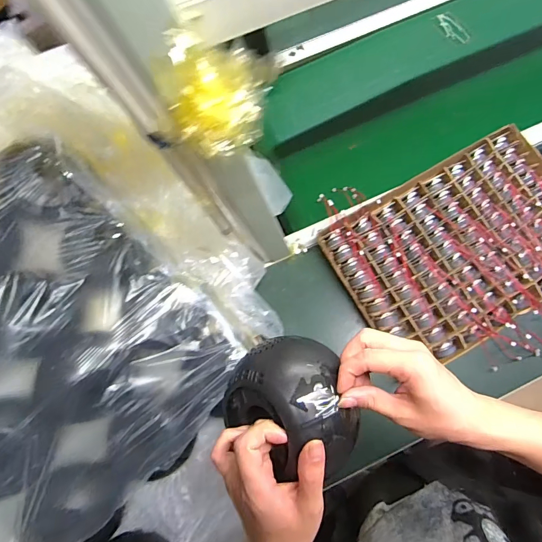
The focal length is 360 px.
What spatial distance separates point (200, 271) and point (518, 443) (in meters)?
0.479

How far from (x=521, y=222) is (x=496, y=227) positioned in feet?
0.150

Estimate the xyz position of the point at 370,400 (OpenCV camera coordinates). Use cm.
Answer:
(8.5, 10.7, 29.3)

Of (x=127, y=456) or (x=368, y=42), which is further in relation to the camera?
(x=368, y=42)

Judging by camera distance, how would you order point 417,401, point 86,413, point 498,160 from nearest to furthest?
point 417,401 < point 86,413 < point 498,160

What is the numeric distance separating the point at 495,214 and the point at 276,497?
59.3cm

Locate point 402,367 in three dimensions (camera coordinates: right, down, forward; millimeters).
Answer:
(107, 77, 277)

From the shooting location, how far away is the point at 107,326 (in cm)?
56.3

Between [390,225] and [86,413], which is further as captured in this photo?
[390,225]

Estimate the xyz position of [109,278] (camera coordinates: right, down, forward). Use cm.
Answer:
(-22.7, 0.9, 57.5)

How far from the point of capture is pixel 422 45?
2.587 feet

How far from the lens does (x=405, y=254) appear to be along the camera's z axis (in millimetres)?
623

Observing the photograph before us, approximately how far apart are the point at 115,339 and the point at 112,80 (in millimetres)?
375

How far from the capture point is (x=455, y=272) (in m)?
0.598

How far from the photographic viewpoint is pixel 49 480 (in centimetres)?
54.5

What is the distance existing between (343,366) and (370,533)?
21.7cm

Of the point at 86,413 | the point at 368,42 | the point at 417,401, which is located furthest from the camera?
the point at 368,42

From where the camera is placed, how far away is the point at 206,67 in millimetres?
263

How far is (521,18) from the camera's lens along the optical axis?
2.407 ft

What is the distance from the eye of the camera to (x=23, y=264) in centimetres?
61.1

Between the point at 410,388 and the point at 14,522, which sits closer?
the point at 410,388

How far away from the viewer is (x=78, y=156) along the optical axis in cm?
61.0

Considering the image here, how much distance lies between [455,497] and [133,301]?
1.577ft
